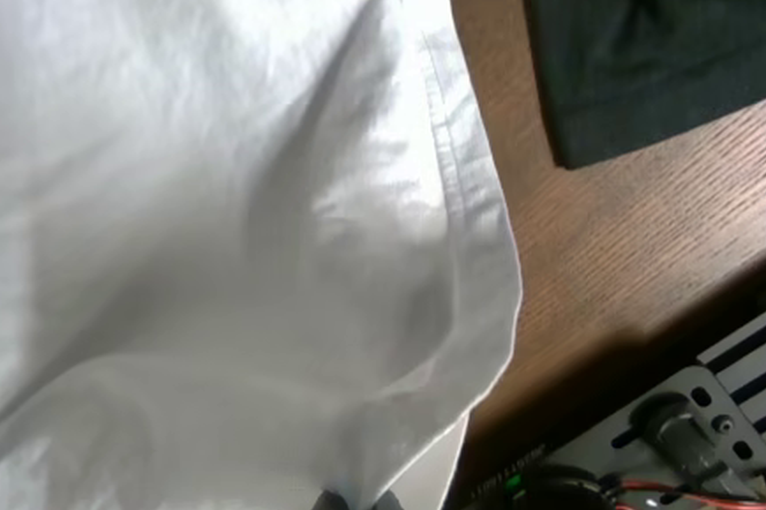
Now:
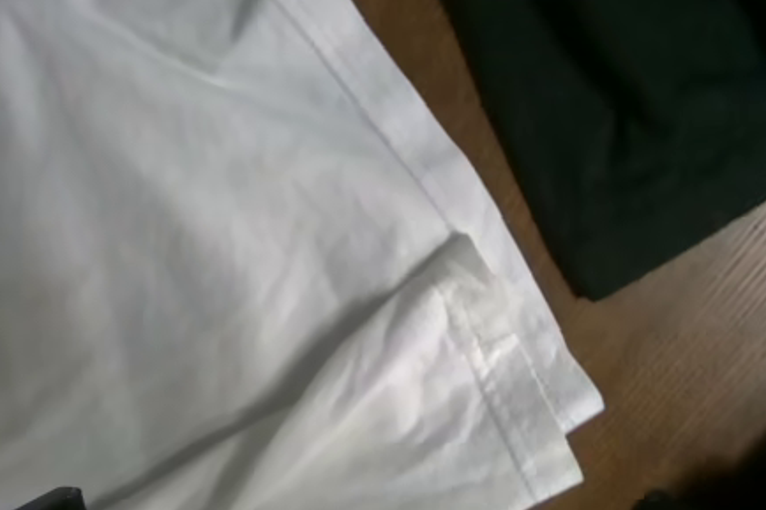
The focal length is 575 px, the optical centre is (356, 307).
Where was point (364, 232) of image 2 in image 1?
[388, 66]
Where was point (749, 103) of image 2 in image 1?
[743, 18]
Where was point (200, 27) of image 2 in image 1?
out of view
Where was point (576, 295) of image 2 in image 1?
[556, 163]
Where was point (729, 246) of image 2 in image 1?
[692, 147]
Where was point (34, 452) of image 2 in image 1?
[44, 215]
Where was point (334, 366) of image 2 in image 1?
[335, 185]
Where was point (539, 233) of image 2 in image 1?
[538, 101]
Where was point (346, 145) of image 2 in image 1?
out of view
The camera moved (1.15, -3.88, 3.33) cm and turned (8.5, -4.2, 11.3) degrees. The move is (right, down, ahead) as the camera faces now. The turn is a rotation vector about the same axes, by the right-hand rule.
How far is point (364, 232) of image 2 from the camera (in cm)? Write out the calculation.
Match in image 1: (388, 66)
Lens distortion: small
Without the rotation = (388, 66) rotated by (-8.5, 4.2, -11.3) degrees = (390, 154)
Shift in y = 154 - 232 = -78 px
Pixels from centre = 154 - 307 = -153 px
Depth = (focal length · move down - pixels from centre · move ahead) / shift = (575 · (-3.88) - (-153) · 3.33) / (-78) = (-2231 - (-509.49)) / (-78) = -1721.51 / (-78) = 22.1 cm
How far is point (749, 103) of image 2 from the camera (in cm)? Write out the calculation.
Match in image 1: (743, 18)
Lens distortion: small
Without the rotation = (743, 18) rotated by (-8.5, 4.2, -11.3) degrees = (721, 36)
Shift in y = 36 - 103 = -67 px
Pixels from centre = 36 - 307 = -271 px
Depth = (focal length · move down - pixels from centre · move ahead) / shift = (575 · (-3.88) - (-271) · 3.33) / (-67) = (-2231 - (-902.43)) / (-67) = -1328.57 / (-67) = 19.8 cm
